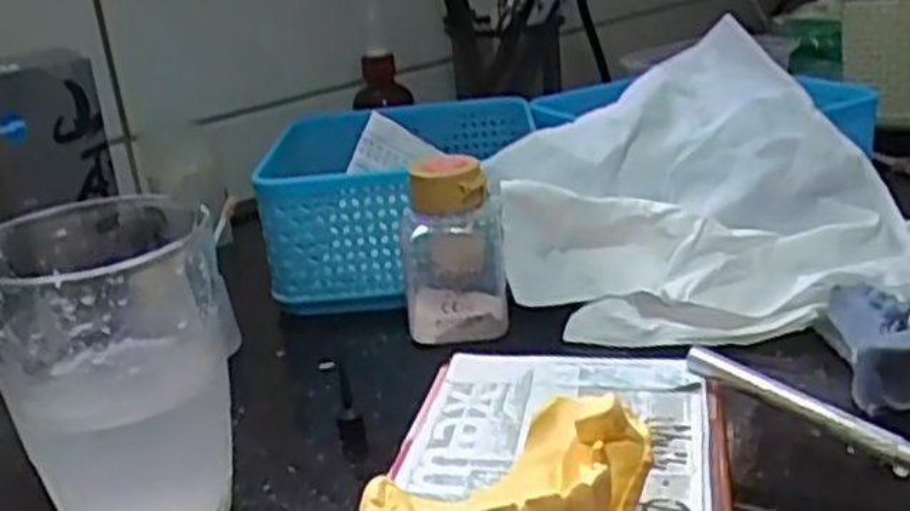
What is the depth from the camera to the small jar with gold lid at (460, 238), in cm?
39.2
